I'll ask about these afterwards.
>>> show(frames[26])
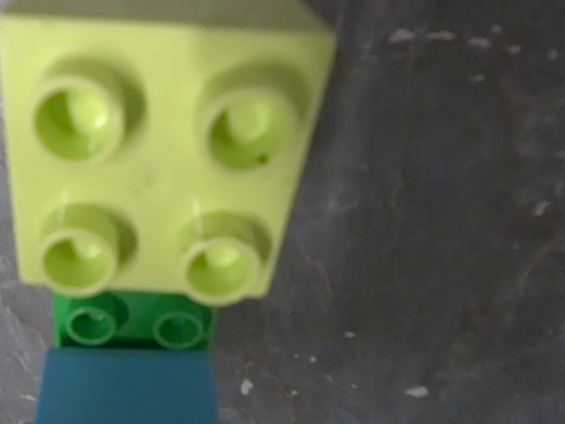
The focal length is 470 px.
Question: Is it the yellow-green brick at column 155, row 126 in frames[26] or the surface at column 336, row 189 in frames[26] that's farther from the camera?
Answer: surface at column 336, row 189 in frames[26]

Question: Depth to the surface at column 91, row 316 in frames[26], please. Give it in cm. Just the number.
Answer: 8.5

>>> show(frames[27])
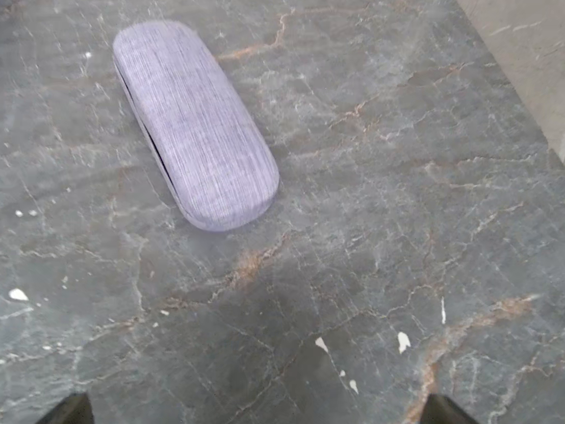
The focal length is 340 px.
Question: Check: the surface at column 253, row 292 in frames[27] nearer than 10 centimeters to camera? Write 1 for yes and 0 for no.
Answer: 0

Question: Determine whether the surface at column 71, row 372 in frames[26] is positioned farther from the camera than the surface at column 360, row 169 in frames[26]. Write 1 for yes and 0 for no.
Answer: 0

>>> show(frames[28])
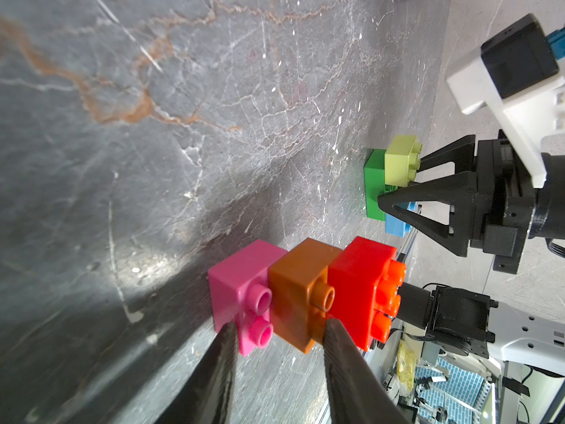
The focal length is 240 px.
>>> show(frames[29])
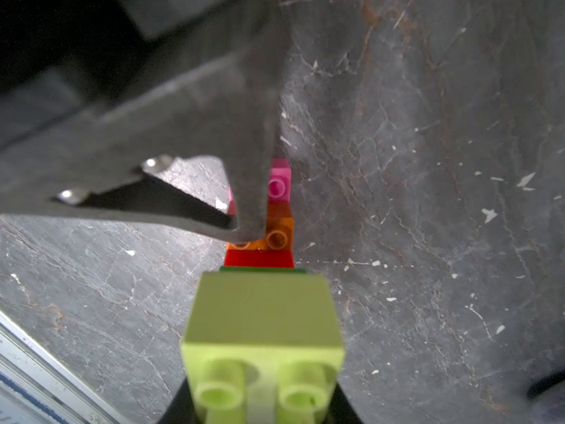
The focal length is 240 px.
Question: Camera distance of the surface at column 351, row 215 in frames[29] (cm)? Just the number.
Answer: 15.3

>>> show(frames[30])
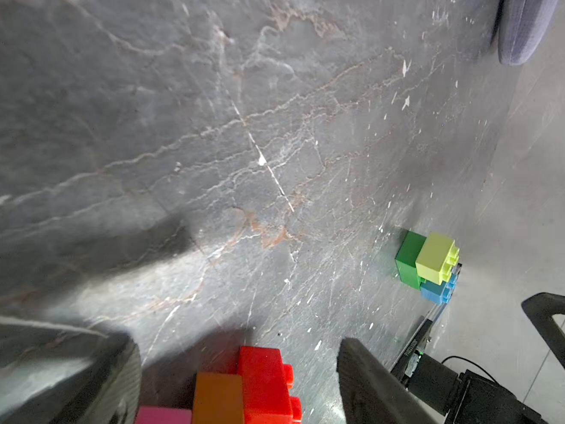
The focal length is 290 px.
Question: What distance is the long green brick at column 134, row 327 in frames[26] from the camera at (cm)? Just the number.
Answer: 8.8

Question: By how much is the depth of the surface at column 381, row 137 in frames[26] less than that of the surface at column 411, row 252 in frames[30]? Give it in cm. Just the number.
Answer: 20.1

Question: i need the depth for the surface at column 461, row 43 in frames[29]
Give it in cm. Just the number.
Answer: 11.8

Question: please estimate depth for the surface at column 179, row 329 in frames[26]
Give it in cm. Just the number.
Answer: 9.1

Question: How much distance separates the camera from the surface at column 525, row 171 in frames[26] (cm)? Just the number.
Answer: 11.4

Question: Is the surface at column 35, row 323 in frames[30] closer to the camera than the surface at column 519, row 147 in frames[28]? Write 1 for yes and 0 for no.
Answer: 1

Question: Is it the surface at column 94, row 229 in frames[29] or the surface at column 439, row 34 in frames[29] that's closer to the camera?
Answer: surface at column 439, row 34 in frames[29]

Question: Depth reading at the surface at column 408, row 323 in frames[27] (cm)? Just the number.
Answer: 20.6

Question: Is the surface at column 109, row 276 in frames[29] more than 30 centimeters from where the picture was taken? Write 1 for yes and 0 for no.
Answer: 0

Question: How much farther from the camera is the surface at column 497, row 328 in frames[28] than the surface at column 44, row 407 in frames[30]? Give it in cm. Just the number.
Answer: 29.7

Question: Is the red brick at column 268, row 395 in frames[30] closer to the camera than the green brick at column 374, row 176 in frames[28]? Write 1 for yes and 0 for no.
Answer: 1

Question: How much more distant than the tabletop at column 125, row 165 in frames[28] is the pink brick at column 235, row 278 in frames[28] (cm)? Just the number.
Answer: 2.6

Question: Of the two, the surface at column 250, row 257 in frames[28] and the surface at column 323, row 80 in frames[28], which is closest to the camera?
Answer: surface at column 250, row 257 in frames[28]

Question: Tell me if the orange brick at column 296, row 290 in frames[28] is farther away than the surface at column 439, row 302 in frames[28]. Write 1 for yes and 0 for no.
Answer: 0

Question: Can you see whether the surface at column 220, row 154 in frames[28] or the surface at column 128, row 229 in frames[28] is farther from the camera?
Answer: surface at column 220, row 154 in frames[28]

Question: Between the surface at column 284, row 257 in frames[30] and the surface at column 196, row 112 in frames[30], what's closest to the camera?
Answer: surface at column 196, row 112 in frames[30]

